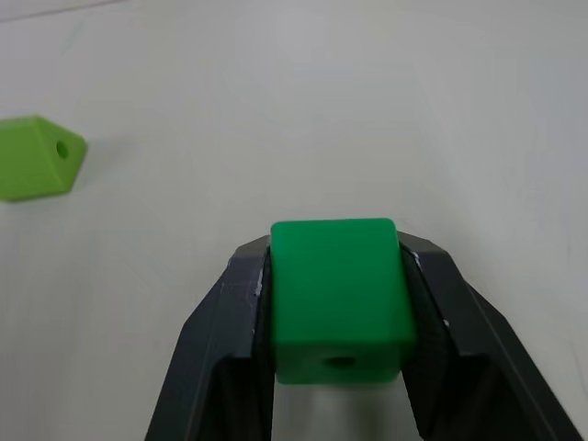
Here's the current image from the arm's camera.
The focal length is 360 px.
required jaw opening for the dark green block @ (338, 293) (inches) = 1.1
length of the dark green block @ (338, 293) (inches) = 1.5
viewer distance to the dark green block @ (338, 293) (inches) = 2.8
